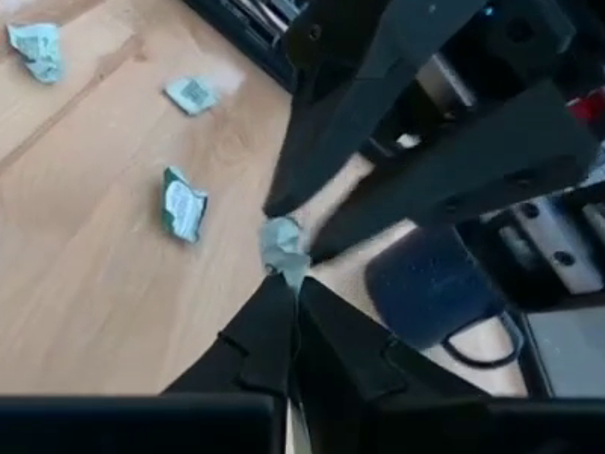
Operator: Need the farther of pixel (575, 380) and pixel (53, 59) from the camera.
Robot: Pixel (575, 380)
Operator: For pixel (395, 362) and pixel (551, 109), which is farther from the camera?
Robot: Pixel (551, 109)
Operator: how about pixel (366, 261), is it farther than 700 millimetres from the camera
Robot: Nope
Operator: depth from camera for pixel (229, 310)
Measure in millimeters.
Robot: 287 millimetres
